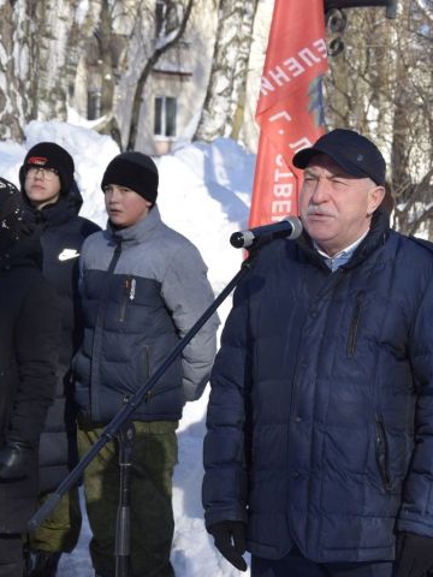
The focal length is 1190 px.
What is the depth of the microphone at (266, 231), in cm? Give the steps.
Opposite edges: (230, 244), (302, 225)
Actual size parallel to the image plane ~ 23.3 cm
Size in pixels = sqrt((302 - 230)**2 + (244 - 225)**2) = 74 px
Depth = focal length * actual size / size in pixels = 1190 * 23.3 / 74 = 374.7 cm
